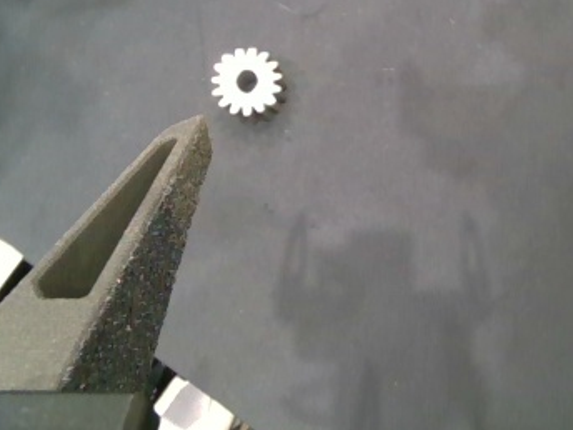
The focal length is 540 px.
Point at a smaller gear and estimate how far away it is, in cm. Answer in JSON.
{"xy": [249, 75], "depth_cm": 33.8}
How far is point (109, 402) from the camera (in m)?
0.06
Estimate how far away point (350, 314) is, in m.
0.34
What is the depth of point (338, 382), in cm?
33.3
